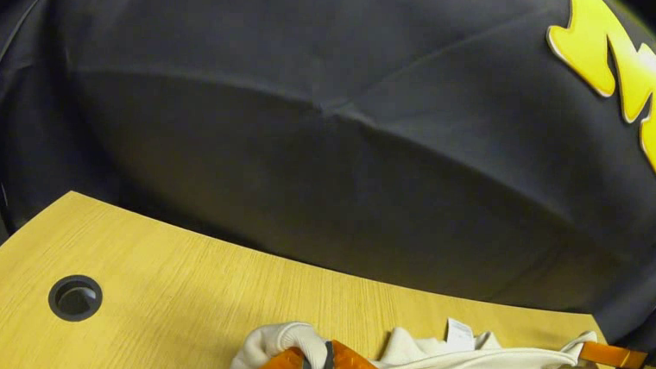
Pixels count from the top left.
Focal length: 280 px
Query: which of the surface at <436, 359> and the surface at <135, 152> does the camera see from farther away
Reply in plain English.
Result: I think the surface at <135, 152>.
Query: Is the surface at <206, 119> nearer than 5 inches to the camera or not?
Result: No
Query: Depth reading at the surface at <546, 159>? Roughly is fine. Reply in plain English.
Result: That's 9 inches.
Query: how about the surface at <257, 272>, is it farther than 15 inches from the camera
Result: No
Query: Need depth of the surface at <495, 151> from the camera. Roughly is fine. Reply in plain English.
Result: Approximately 10 inches.
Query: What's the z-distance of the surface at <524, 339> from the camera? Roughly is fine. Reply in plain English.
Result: 10 inches.
